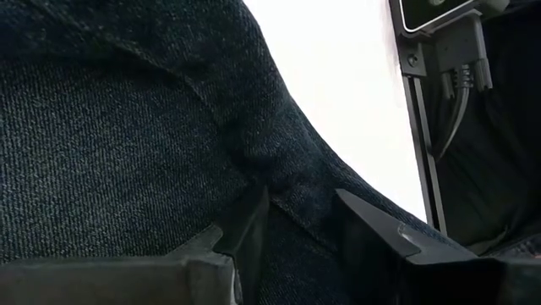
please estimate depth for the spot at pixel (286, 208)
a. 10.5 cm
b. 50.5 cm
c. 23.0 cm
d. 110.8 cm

a. 10.5 cm

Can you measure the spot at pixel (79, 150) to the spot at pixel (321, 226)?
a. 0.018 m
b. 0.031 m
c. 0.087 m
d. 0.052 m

c. 0.087 m

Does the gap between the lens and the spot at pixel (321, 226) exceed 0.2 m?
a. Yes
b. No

b. No

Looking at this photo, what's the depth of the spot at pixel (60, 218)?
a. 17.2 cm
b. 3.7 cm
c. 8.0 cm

c. 8.0 cm

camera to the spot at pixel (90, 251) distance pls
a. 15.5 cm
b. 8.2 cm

b. 8.2 cm

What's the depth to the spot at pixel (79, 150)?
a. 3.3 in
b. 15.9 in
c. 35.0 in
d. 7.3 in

a. 3.3 in

